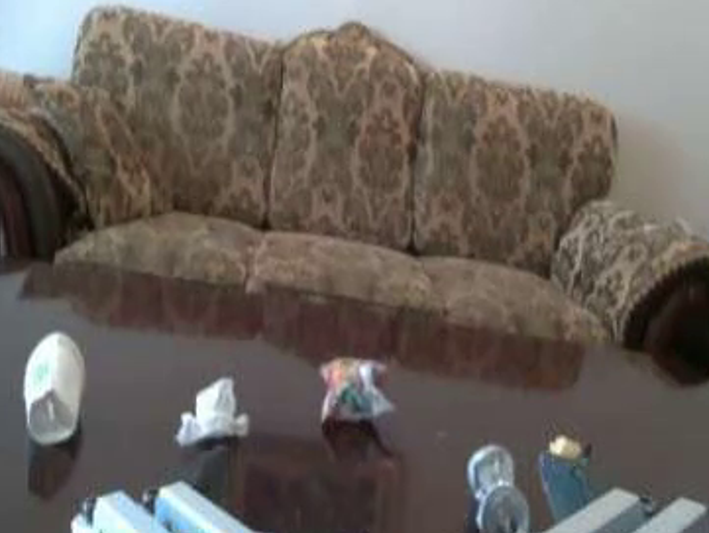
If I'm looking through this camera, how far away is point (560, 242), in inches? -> About 96.2 inches.
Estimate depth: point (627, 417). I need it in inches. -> About 46.3 inches.
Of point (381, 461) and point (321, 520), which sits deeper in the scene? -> Point (381, 461).
